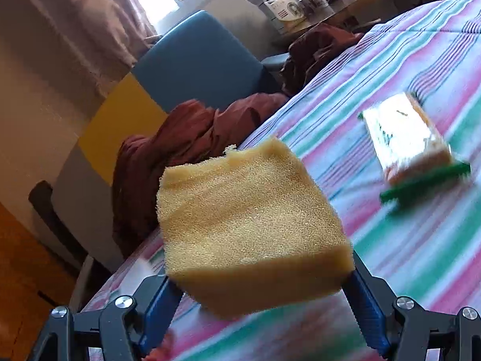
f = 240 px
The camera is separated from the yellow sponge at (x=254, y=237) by 8.9cm.
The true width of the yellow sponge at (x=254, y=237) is 6.8cm.
